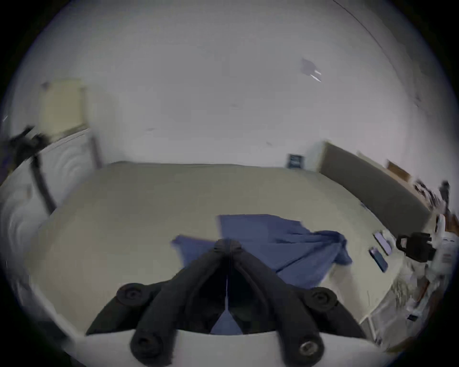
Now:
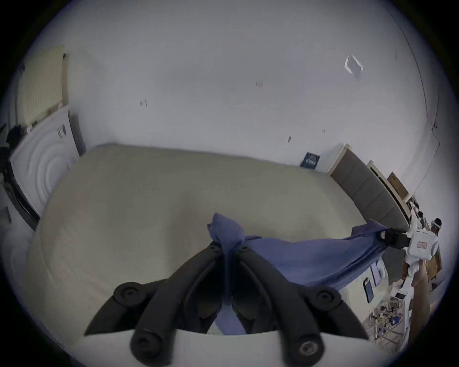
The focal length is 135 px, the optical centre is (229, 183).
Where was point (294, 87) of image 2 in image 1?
[264, 101]
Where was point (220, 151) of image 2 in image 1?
[214, 162]
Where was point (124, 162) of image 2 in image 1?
[138, 171]
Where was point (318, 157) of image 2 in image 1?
[301, 157]
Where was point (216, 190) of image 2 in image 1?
[210, 183]
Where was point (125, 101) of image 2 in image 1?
[138, 127]
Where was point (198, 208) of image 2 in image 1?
[195, 193]
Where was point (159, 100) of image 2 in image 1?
[163, 125]
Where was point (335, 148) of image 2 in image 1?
[316, 145]
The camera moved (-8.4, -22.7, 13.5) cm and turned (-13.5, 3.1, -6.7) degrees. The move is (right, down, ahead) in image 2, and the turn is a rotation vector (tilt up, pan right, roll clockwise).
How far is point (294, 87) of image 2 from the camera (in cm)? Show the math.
Same point in image 1: (264, 101)
Lens distortion: too large to triangulate
Depth by eye ~ 62.3 cm
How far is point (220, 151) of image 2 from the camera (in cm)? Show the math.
Same point in image 1: (214, 162)
Lens distortion: small
Corrected for the turn = (214, 162) rotated by (13.5, -3.1, 6.7) degrees = (210, 125)
Shift in y = 125 - 151 = -26 px
Pixels from centre = 125 - 183 = -58 px
Depth = (focal length * move down - pixels from centre * move ahead) / shift = (135 * (-22.7) - (-58) * 13.5) / (-26) = (-3064.5 - (-783)) / (-26) = -2281.5 / (-26) = 87.8 cm
